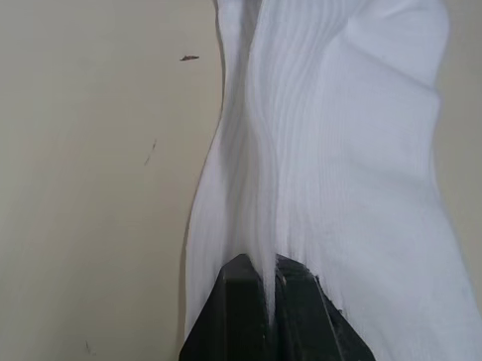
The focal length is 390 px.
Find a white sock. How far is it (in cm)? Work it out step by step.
Pixel: (318, 176)
Opposite edges: (189, 228), (449, 228)
Apparent size = 449 - 189 = 260 px
True size: about 7.8 cm
Distance from the camera = focal length * true size / apparent size = 390 * 7.8 / 260 = 11.7 cm
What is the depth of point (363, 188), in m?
0.115
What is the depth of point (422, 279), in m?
0.104
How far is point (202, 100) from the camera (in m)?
0.140
